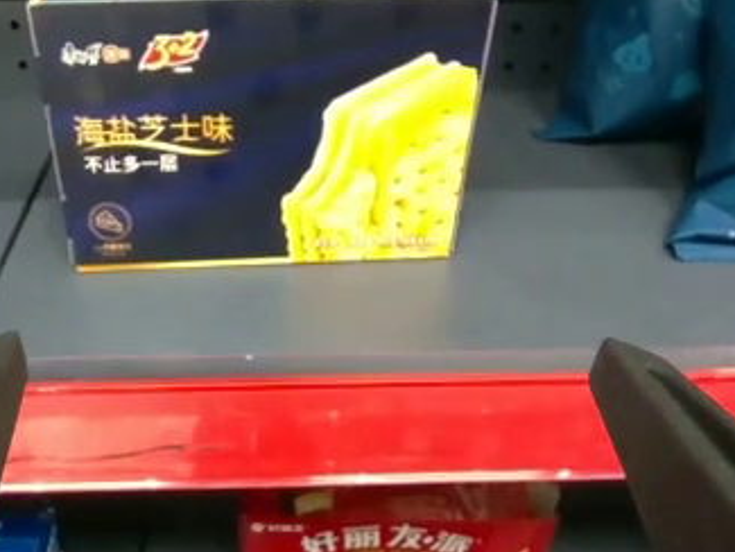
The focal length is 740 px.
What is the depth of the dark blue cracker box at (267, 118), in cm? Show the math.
Actual size: about 16.5 cm
Opposite edges: (50, 127), (475, 111)
Apparent size = sqrt((475 - 50)^2 + (127 - 111)^2) = 425 px
Distance from the camera = focal length * actual size / apparent size = 740 * 16.5 / 425 = 28.7 cm
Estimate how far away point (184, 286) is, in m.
0.314
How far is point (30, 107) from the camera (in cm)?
48.8
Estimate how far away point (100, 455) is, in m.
0.279
